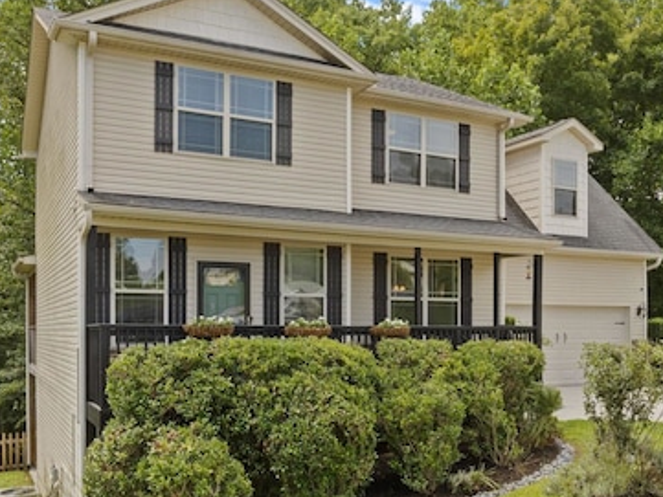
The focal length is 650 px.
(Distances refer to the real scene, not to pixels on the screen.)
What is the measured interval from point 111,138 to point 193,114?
1.38 m

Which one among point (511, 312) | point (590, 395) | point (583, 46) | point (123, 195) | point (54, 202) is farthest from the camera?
point (583, 46)

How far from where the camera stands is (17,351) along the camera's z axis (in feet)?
63.1

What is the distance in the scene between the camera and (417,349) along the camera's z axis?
9047 mm

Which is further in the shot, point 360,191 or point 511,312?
point 511,312

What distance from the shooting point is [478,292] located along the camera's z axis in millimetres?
13495

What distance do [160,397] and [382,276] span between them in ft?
19.5

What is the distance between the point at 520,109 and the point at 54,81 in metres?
14.2

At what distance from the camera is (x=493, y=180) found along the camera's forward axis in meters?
13.9

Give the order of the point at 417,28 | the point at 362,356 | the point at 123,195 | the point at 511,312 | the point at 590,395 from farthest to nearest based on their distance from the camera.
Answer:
the point at 417,28 > the point at 511,312 > the point at 123,195 > the point at 362,356 > the point at 590,395

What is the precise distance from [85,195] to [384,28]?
20256mm

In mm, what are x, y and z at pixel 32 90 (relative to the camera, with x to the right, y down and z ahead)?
(-6028, -3163, 13387)

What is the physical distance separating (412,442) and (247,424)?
7.08ft

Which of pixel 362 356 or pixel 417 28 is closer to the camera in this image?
pixel 362 356

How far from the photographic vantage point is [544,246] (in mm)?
12650

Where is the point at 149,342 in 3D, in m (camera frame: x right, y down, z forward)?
(-2.42, 1.25, 8.64)

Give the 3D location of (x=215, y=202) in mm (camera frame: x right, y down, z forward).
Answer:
(-1853, -724, 10542)

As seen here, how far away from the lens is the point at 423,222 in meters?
12.3

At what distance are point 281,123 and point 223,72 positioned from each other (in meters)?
1.27

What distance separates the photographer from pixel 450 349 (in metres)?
9.33

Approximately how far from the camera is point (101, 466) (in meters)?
6.80

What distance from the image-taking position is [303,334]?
371 inches

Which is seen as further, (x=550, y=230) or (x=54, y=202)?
(x=550, y=230)
